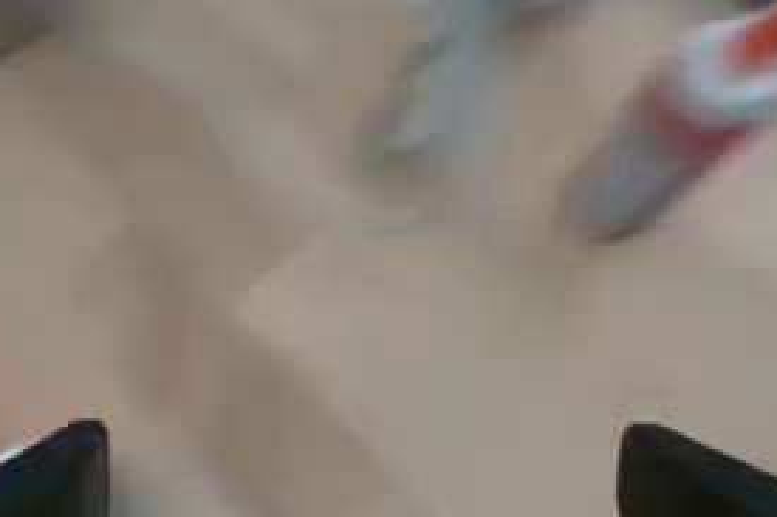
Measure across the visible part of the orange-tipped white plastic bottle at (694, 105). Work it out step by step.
Real size ≈ 3.1 cm
Opposite edges: (661, 72), (735, 146)
Apparent size = √((735 - 661)² + (146 - 72)²) = 105 px
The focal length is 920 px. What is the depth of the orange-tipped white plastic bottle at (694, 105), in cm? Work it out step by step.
Depth = focal length × real size / apparent size = 920 × 3.1 / 105 = 27.2 cm
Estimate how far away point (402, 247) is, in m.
0.333
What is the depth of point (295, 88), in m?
0.349
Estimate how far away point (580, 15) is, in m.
0.367
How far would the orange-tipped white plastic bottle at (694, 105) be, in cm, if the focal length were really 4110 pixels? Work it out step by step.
Depth = focal length × real size / apparent size = 4110 × 3.1 / 105 = 121.3 cm
